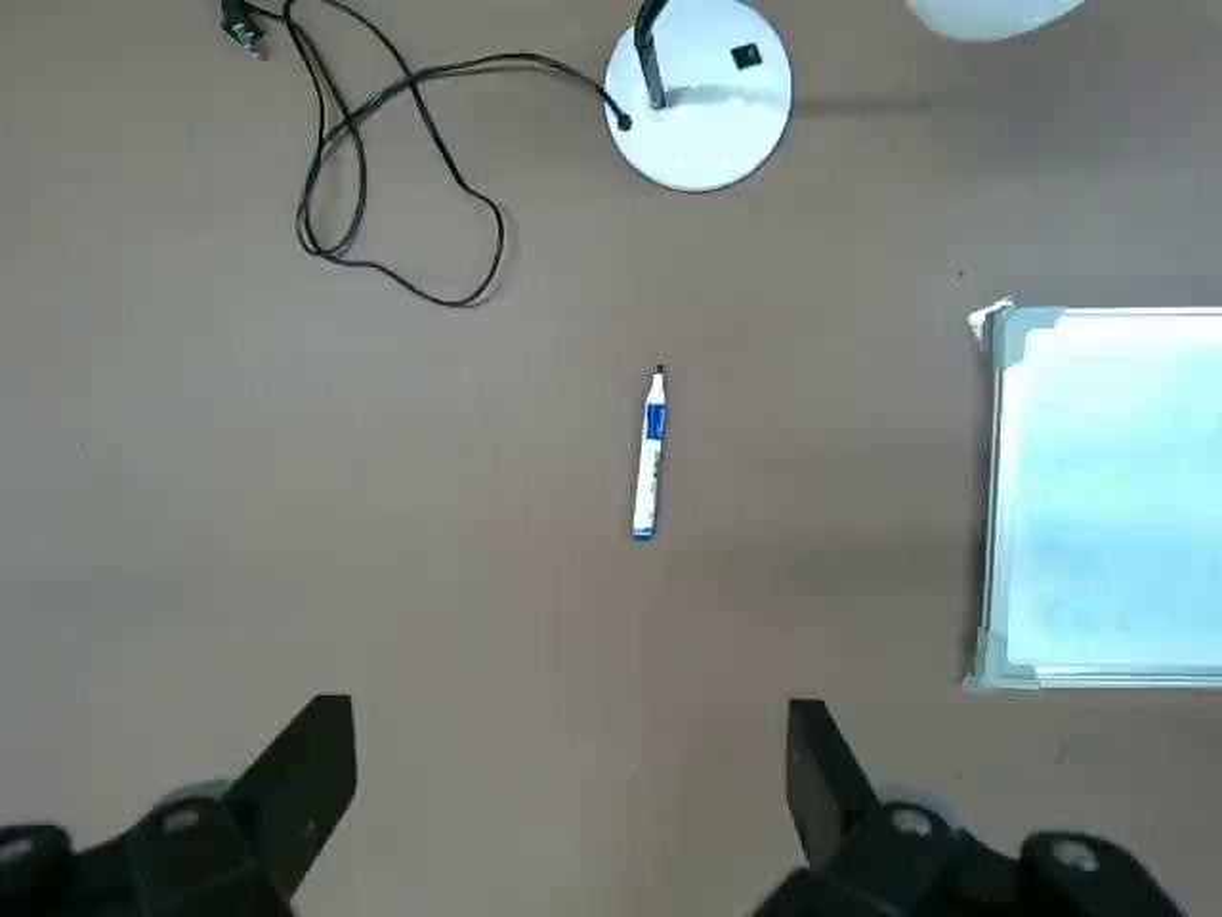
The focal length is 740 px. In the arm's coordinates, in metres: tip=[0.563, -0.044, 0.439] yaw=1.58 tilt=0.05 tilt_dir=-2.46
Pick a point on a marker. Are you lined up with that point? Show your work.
Marker: at (650, 453)
Spot straight below the gripper: (630, 484)
Offset right in the image ≈ 0.015 m
Offset up in the image ≈ 0.025 m
Image right, in the arm's axes = (cos(yaw), sin(yaw)) = (cos(1.58), sin(1.58)) = (-0.009, 1.000)
Image up, in the arm's axes = (-sin(yaw), cos(yaw)) = (-1.000, -0.009)
Move = offset right × image right + offset up × image up = 0.015 × (-0.009, 1.000) + 0.025 × (-1.000, -0.009) = (-0.025, 0.015) m
Goal = tip + move = (0.563, -0.044) + (-0.025, 0.015) = (0.538, -0.029) m
Length of the move = √((-0.025)² + 0.015²) = 0.029 m
Lined up (within 0.02 m)? 0.029 ≥ 0.02, so no
